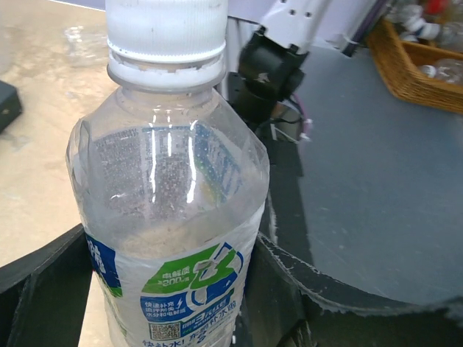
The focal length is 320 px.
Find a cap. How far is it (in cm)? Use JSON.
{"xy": [168, 32], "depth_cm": 7.0}
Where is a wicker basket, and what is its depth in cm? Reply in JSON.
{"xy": [400, 57], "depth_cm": 64.1}
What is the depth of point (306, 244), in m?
0.42
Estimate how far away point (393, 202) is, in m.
0.49
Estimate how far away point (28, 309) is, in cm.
7.9
